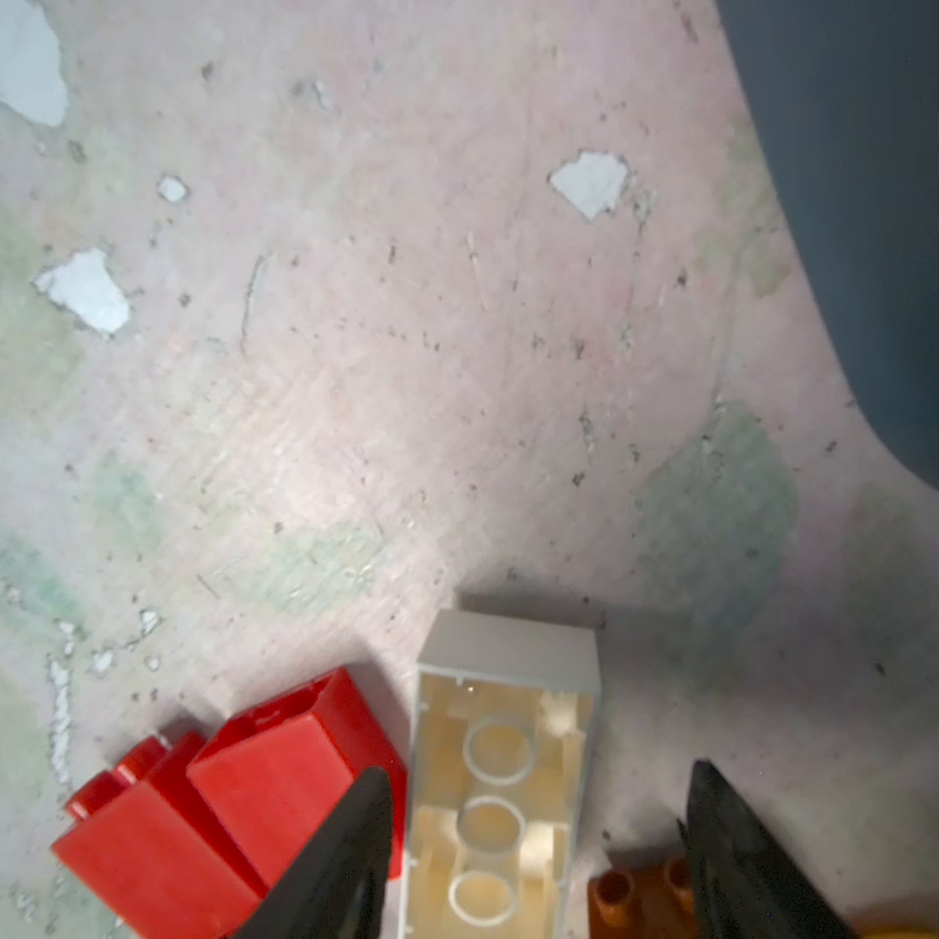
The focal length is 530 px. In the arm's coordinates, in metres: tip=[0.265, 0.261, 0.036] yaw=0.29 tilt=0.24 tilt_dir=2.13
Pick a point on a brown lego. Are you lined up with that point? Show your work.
Brown lego: pixel (639, 898)
Spot straight below the gripper: (524, 785)
Error right in the picture ≈ 0.025 m
Error up in the picture ≈ -0.040 m
Picture right, in the arm's axes = (cos(yaw), sin(yaw)) = (cos(0.29), sin(0.29)) = (0.958, 0.286)
Picture up, in the arm's axes = (-sin(yaw), cos(yaw)) = (-0.286, 0.958)
Move = error right * picture right + error up * picture up = 0.025 * (0.958, 0.286) + (-0.040) * (-0.286, 0.958) = (0.035, -0.031) m
New position = tip + move = (0.265, 0.261) + (0.035, -0.031) = (0.300, 0.230) m
Length of the move = sqrt(0.035^2 + (-0.031)^2) = 0.047 m
Lined up (within 0.02 m)? 0.047 >= 0.02, so no
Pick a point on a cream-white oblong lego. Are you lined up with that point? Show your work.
Cream-white oblong lego: pixel (502, 781)
Spot straight below the gripper: (524, 785)
Error right in the picture ≈ -0.004 m
Error up in the picture ≈ 0.001 m
Picture right, in the arm's axes = (cos(yaw), sin(yaw)) = (cos(0.29), sin(0.29)) = (0.958, 0.286)
Picture up, in the arm's axes = (-sin(yaw), cos(yaw)) = (-0.286, 0.958)
Move = error right * picture right + error up * picture up = -0.004 * (0.958, 0.286) + 0.001 * (-0.286, 0.958) = (-0.004, 0.000) m
New position = tip + move = (0.265, 0.261) + (-0.004, 0.000) = (0.261, 0.261) m
Length of the move = sqrt((-0.004)^2 + 0.000^2) = 0.004 m
Lined up (within 0.02 m)? 0.004 < 0.02, so yes
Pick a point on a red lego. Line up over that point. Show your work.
Red lego: pixel (269, 773)
Spot straight below the gripper: (524, 785)
Error right in the picture ≈ -0.051 m
Error up in the picture ≈ -0.004 m
Picture right, in the arm's axes = (cos(yaw), sin(yaw)) = (cos(0.29), sin(0.29)) = (0.958, 0.286)
Picture up, in the arm's axes = (-sin(yaw), cos(yaw)) = (-0.286, 0.958)
Move = error right * picture right + error up * picture up = -0.051 * (0.958, 0.286) + (-0.004) * (-0.286, 0.958) = (-0.048, -0.018) m
New position = tip + move = (0.265, 0.261) + (-0.048, -0.018) = (0.217, 0.243) m
Length of the move = sqrt((-0.048)^2 + (-0.018)^2) = 0.051 m
Already lined up (within 0.02 m)? 0.051 >= 0.02, so no
